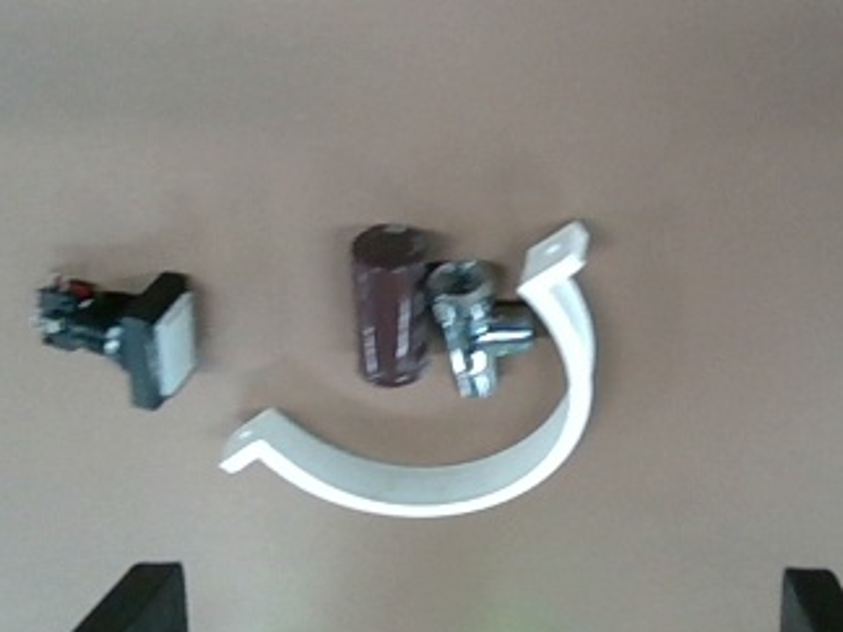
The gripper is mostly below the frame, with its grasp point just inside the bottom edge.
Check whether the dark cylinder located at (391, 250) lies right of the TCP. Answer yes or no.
No

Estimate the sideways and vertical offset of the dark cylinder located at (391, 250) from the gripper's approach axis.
Left: 0.049 metres, up: 0.040 metres

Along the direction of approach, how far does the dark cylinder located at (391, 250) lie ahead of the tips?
0.224 metres

